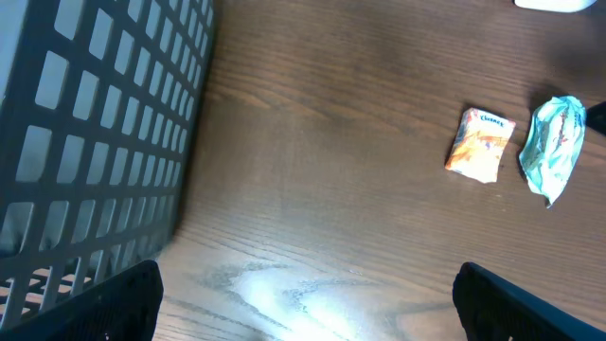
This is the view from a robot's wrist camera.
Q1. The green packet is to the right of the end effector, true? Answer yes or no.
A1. Yes

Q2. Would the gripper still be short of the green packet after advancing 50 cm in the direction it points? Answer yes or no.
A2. No

